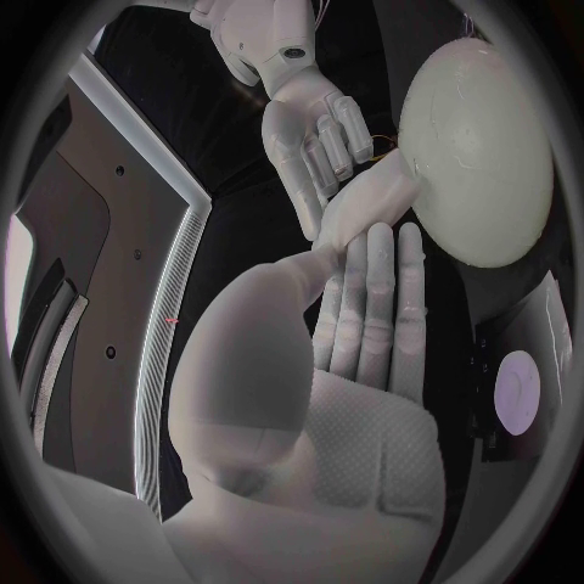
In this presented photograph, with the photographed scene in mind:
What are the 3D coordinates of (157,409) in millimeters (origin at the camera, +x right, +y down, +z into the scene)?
(-1146, 784, 973)

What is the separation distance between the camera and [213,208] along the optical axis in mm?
1471

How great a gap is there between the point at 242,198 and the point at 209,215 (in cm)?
47.3

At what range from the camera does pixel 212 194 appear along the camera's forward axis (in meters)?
1.461

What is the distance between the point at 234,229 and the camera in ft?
3.836

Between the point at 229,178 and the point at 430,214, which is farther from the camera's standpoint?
the point at 229,178

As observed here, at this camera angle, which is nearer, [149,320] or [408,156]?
[408,156]

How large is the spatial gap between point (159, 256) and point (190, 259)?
293mm

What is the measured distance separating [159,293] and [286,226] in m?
1.106

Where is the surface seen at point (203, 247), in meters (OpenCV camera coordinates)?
(-0.807, -0.327, 1.330)

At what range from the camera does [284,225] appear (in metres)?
0.941

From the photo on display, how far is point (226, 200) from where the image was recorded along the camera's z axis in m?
1.375

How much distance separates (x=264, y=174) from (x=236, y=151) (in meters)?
0.285

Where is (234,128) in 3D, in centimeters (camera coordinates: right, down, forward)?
(-43.3, -96.0, 92.7)

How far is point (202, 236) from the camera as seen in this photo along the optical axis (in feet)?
4.622

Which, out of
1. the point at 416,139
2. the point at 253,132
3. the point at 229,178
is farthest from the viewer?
the point at 229,178

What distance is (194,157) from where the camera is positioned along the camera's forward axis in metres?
1.123

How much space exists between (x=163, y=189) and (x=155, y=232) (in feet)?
1.043

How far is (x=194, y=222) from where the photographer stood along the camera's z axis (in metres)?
1.340

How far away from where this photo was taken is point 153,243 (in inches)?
40.20

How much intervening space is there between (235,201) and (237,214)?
0.170m

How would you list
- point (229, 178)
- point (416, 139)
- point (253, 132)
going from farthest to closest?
point (229, 178) → point (253, 132) → point (416, 139)
